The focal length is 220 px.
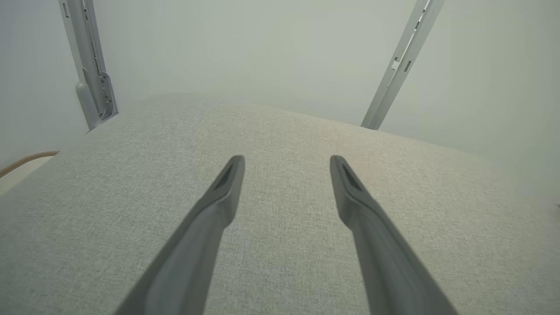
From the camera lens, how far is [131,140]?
12.01 inches

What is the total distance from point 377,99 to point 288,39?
0.377 m

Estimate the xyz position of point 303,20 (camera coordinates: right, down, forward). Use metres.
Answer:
(0.067, -0.390, 0.640)

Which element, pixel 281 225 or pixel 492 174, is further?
pixel 492 174

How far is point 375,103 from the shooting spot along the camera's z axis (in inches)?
30.35

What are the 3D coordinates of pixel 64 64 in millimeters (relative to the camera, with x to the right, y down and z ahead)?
(-614, -240, 566)

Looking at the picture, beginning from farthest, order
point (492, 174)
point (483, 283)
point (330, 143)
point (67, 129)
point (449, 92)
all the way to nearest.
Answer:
point (449, 92) > point (67, 129) > point (492, 174) > point (330, 143) > point (483, 283)

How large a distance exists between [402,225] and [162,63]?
0.836 meters

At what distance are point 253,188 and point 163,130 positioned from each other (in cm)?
18.5

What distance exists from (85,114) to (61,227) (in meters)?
0.686

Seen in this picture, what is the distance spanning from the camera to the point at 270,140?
1.177 ft

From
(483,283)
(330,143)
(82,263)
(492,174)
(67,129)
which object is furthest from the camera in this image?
(67,129)

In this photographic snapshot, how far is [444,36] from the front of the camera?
0.638 metres

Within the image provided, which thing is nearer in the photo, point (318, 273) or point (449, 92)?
point (318, 273)

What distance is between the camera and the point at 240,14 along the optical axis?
641 mm

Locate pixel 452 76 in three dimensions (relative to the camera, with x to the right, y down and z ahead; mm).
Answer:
(577, -243, 700)

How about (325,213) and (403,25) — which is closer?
(325,213)

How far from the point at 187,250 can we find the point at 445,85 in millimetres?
919

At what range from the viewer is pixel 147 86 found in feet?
2.562

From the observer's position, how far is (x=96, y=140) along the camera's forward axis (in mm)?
300

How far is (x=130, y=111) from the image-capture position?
390 millimetres

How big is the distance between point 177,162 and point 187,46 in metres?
0.581

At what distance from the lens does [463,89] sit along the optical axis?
0.719 meters
